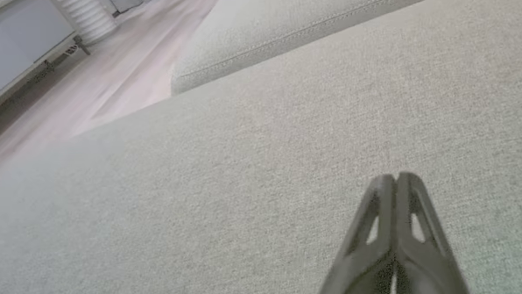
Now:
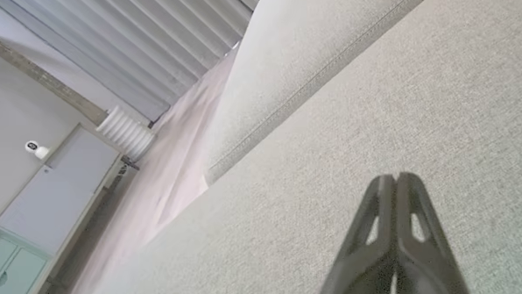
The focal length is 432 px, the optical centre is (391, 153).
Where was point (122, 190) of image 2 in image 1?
[64, 70]
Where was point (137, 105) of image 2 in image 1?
out of view
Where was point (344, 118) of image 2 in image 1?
[356, 70]
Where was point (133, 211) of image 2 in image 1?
[70, 95]
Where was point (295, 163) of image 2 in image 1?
[291, 98]
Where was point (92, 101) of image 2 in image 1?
out of view
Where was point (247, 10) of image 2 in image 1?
out of view
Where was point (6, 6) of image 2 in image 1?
out of view
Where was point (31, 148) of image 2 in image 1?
out of view
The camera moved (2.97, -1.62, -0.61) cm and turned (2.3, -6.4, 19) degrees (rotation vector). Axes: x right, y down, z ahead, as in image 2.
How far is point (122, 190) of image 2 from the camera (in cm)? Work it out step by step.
Same point in image 1: (64, 70)
Lens distortion: too large to triangulate
Depth by eye: about 302.4 cm
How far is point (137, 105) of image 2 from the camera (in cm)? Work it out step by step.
Same point in image 1: out of view, so can't triangulate
Depth by eye: about 395.9 cm
